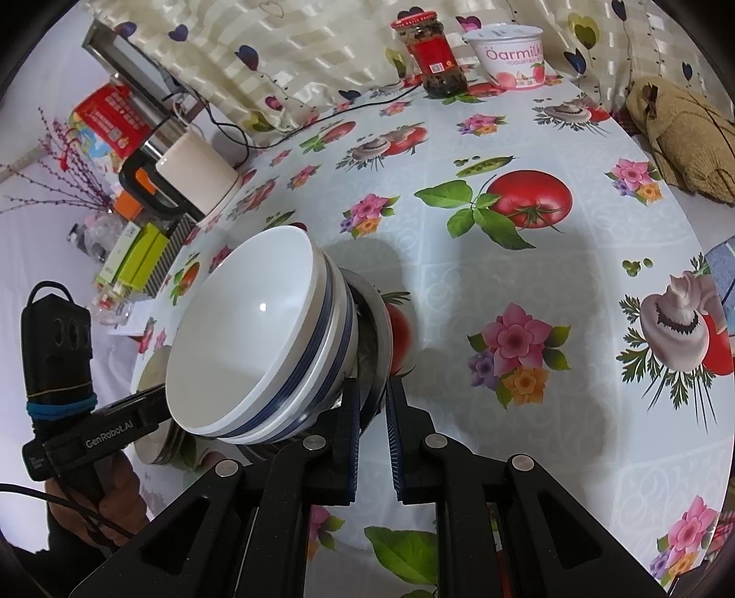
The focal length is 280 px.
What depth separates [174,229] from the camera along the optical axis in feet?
1.86

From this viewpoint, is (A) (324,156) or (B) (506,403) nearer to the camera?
(B) (506,403)

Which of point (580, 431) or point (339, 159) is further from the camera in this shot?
point (339, 159)

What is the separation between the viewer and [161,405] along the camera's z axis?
0.12 metres

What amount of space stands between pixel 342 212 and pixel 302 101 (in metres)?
0.39

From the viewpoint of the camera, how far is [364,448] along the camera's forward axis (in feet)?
0.50

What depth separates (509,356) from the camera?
0.14 m

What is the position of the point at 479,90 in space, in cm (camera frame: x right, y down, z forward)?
(15.8, -31.2, 28.2)

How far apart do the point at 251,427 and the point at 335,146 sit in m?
0.40

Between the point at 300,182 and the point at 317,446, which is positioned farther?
the point at 300,182

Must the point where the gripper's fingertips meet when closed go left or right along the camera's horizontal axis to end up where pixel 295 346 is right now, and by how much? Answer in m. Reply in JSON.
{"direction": "left", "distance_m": 0.024}

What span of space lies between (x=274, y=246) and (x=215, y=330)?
0.211 ft

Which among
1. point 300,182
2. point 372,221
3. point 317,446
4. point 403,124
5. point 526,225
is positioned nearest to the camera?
point 317,446

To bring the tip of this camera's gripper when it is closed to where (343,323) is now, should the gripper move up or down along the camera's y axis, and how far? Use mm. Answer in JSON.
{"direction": "up", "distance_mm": 32}

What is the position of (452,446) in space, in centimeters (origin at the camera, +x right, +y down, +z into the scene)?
(2.5, 3.9, 7.3)

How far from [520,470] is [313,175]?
385 mm

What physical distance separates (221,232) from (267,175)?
0.13 metres

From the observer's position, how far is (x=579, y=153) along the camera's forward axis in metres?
0.16

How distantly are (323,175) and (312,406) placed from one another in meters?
0.31

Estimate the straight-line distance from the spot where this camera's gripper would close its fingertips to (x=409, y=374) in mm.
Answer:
40

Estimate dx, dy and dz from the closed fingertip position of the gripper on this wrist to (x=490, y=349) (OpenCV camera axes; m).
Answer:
(0.067, -0.017, 0.015)

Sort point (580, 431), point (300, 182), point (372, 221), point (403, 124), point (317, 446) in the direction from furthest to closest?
point (300, 182)
point (403, 124)
point (372, 221)
point (580, 431)
point (317, 446)

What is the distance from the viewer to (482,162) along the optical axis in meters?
0.21

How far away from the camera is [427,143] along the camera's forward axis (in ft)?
0.86

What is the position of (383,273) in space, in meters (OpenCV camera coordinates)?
(0.012, -0.029, 0.206)

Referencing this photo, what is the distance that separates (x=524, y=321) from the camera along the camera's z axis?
14.0cm

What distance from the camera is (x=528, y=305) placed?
143mm
